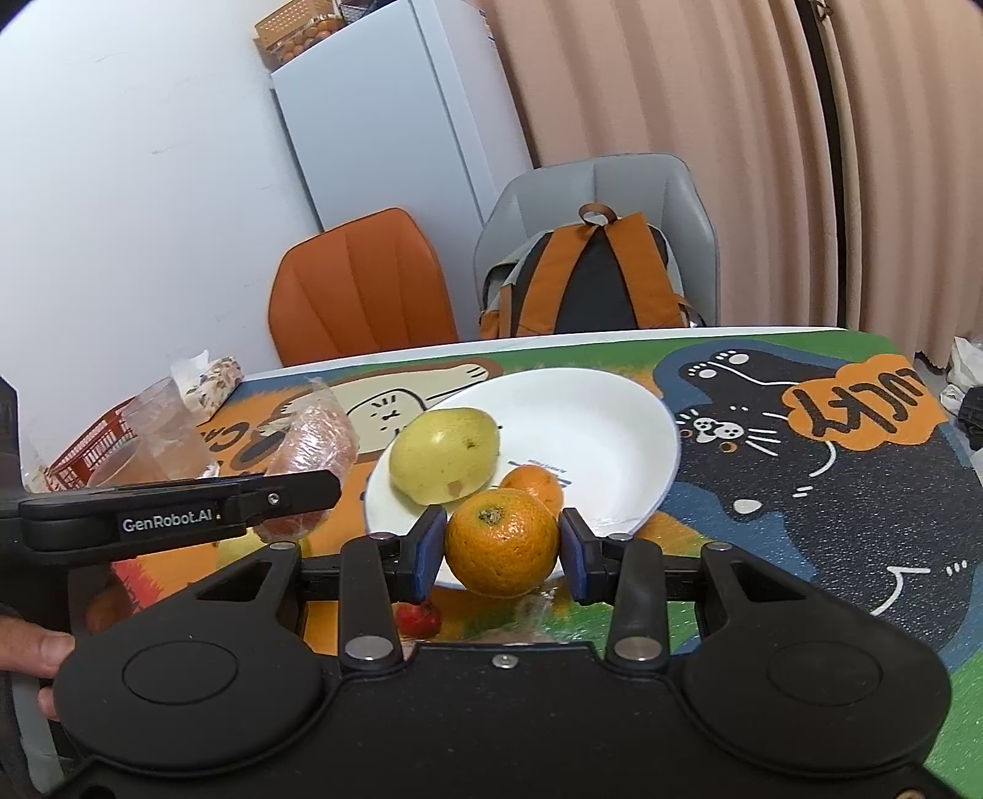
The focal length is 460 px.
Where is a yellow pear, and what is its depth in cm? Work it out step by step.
Position in the image: (446, 455)
Edges: (389, 462), (500, 452)
Apparent size = √((500 - 389)² + (462 - 452)²) = 111 px
Actual size ≈ 7.4 cm
Depth = focal length × actual size / apparent size = 460 × 7.4 / 111 = 30.7 cm
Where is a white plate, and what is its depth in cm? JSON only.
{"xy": [590, 425], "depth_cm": 33.3}
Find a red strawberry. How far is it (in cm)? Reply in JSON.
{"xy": [418, 618], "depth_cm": 22.7}
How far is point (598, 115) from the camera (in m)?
1.211
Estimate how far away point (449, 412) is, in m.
0.304
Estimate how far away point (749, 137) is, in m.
1.068
